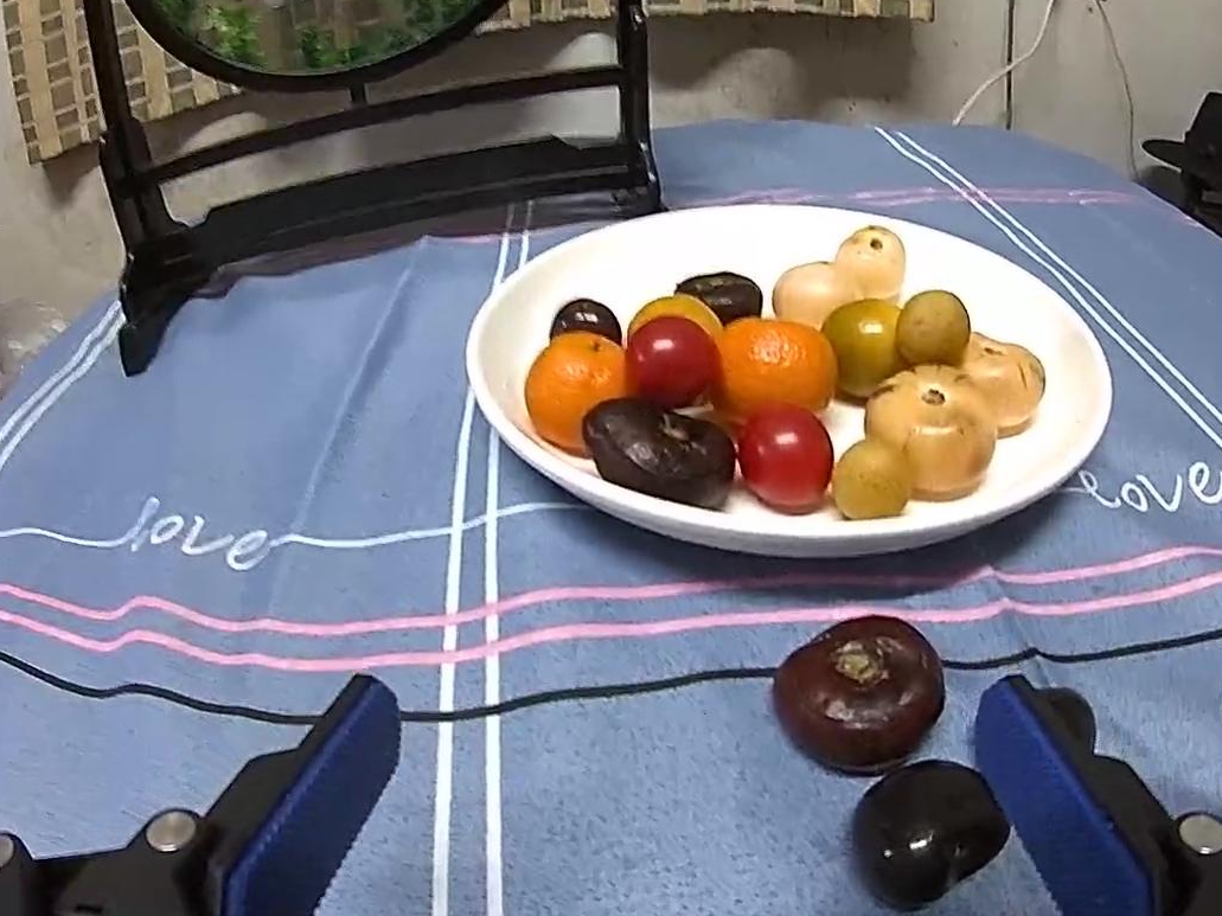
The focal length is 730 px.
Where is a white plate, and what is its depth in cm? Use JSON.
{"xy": [628, 264], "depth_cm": 35.0}
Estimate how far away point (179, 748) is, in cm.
16.3
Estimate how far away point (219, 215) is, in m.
0.389
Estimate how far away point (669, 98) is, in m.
0.997
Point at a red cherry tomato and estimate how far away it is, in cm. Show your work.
Location: (787, 456)
Edge pixels: (739, 459), (833, 459)
Span in pixels = 833 - 739 = 94 px
Actual span ≈ 2.9 cm
Depth = focal length * actual span / span in pixels = 730 * 2.9 / 94 = 22.5 cm
